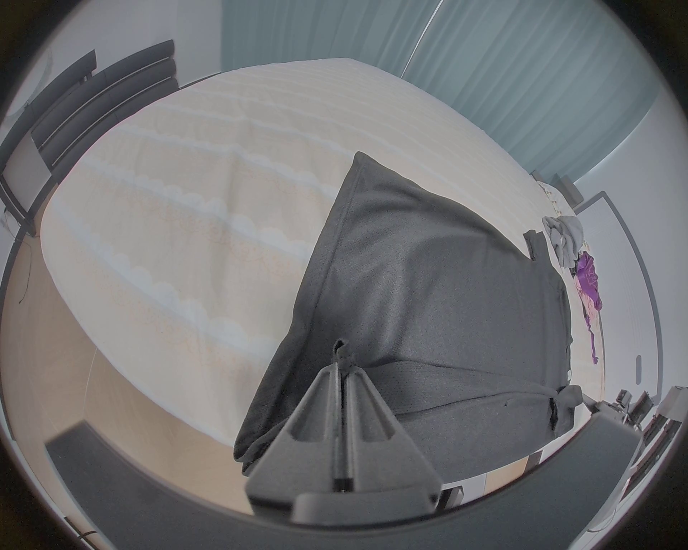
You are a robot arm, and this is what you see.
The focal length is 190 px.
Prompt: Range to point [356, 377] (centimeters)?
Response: 7.2 cm

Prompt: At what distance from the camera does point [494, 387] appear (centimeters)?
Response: 13.5 cm

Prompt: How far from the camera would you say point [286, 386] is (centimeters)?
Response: 10.5 cm

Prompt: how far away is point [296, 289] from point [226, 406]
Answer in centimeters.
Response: 9.4 cm

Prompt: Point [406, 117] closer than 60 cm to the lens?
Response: Yep

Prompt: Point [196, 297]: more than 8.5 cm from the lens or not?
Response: Yep

